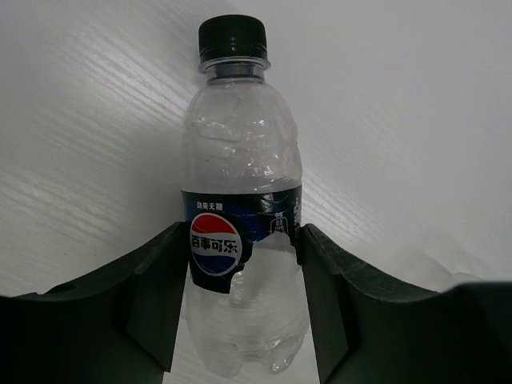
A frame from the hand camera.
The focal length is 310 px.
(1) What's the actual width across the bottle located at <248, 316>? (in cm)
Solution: 4.9
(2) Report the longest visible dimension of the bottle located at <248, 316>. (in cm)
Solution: 14.2
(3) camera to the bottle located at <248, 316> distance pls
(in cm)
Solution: 12.8
